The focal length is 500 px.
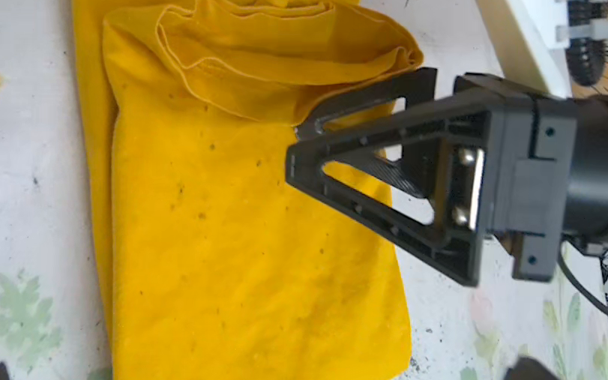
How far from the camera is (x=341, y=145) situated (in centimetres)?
20.3

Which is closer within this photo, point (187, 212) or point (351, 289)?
point (187, 212)

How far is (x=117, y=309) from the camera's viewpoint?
0.194 meters

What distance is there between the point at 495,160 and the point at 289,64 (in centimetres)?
10.1

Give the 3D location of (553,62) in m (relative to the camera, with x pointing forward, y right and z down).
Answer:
(0.201, 0.096, -0.048)

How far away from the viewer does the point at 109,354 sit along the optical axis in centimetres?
21.6

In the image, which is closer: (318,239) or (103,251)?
(103,251)

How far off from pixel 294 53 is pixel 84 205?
0.382 ft

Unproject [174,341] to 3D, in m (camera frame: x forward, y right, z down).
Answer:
(0.213, -0.054, 0.056)

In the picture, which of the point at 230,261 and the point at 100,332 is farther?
the point at 230,261

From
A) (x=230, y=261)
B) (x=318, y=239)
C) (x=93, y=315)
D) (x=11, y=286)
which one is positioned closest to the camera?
(x=11, y=286)

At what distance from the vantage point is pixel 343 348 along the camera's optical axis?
286 millimetres

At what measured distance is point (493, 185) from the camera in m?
0.186

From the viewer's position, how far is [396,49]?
0.255 m

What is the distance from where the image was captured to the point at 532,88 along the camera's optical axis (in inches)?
8.17

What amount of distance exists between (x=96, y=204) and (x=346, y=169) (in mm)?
141

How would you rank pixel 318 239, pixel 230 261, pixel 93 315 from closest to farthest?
pixel 93 315 → pixel 230 261 → pixel 318 239

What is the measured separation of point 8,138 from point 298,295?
0.512ft

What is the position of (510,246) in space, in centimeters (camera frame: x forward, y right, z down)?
(20.8, 7.8, 1.9)

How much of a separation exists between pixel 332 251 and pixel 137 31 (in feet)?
0.525

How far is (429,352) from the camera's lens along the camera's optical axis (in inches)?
15.11

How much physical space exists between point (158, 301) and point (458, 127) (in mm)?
131

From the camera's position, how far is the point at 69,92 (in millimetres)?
201
